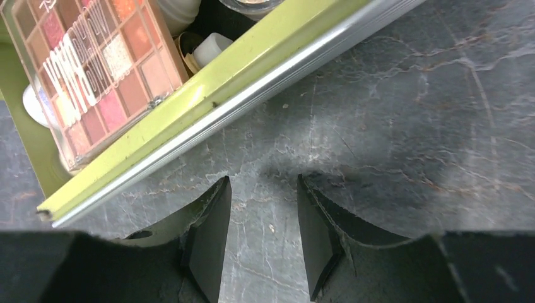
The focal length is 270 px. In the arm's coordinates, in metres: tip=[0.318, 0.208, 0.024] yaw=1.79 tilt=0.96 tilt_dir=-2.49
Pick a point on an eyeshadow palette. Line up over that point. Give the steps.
Eyeshadow palette: pixel (97, 50)
Where the gripper would land: (277, 179)
Offset right in the image ≈ -0.062 m
Offset up in the image ≈ 0.067 m
Image right, in the arm's axes = (cos(yaw), sin(yaw)) = (cos(1.79), sin(1.79)) = (-0.217, 0.976)
Image up, in the arm's axes = (-sin(yaw), cos(yaw)) = (-0.976, -0.217)
Move = offset right · image right + offset up · image up = -0.062 · (-0.217, 0.976) + 0.067 · (-0.976, -0.217) = (-0.052, -0.075) m
Goal = tip + move = (0.318, 0.208) + (-0.052, -0.075) = (0.266, 0.133) m
Length of the move = √((-0.052)² + (-0.075)²) = 0.091 m
Lined up before the move (within 0.02 m)? 0.091 ≥ 0.02, so no
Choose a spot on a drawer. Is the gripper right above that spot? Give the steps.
Drawer: pixel (305, 33)
Where the gripper would land: (277, 179)
Offset right in the image ≈ 0.045 m
Offset up in the image ≈ 0.056 m
Image right, in the arm's axes = (cos(yaw), sin(yaw)) = (cos(1.79), sin(1.79)) = (-0.217, 0.976)
Image up, in the arm's axes = (-sin(yaw), cos(yaw)) = (-0.976, -0.217)
Move = offset right · image right + offset up · image up = 0.045 · (-0.217, 0.976) + 0.056 · (-0.976, -0.217) = (-0.064, 0.032) m
Goal = tip + move = (0.318, 0.208) + (-0.064, 0.032) = (0.254, 0.240) m
Length of the move = √((-0.064)² + 0.032²) = 0.072 m
Lined up (within 0.02 m)? 0.072 ≥ 0.02, so no
